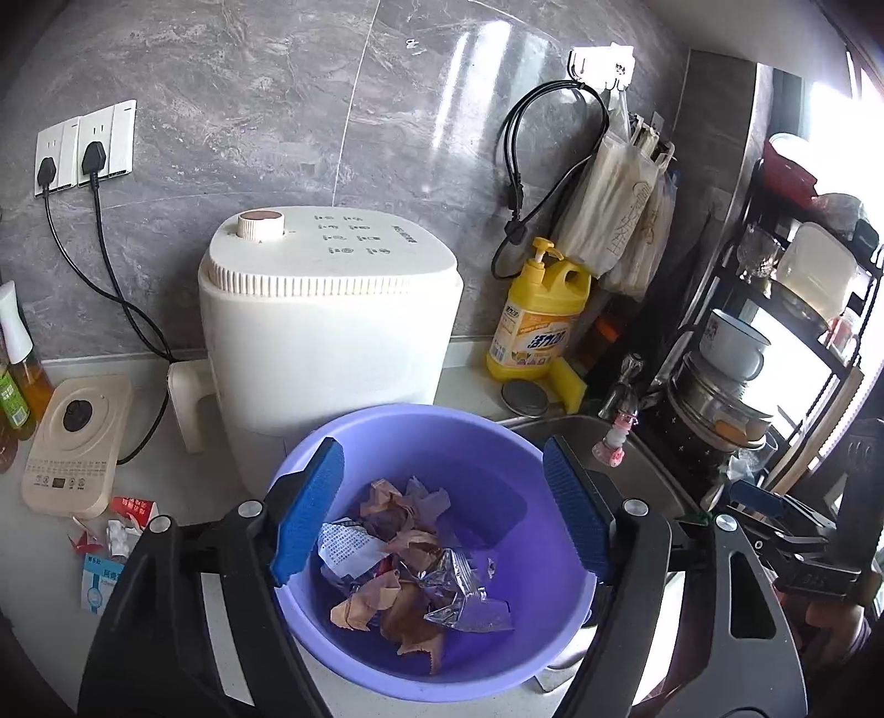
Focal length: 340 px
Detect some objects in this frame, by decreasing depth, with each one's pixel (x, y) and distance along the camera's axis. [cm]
yellow sponge: [570, 388]; 54.1 cm
white plastic bag: [631, 276]; 51.8 cm
yellow detergent bottle: [550, 291]; 48.4 cm
metal faucet: [621, 397]; 45.8 cm
white plastic bag: [596, 227]; 44.8 cm
crumpled brown paper: [388, 512]; 25.5 cm
purple plastic basin: [493, 478]; 25.5 cm
crumpled brown paper: [419, 549]; 22.7 cm
white air fryer: [312, 316]; 18.5 cm
silver foil wrapper: [470, 609]; 18.1 cm
crumpled brown paper: [404, 624]; 18.0 cm
crumpled brown paper: [380, 593]; 17.5 cm

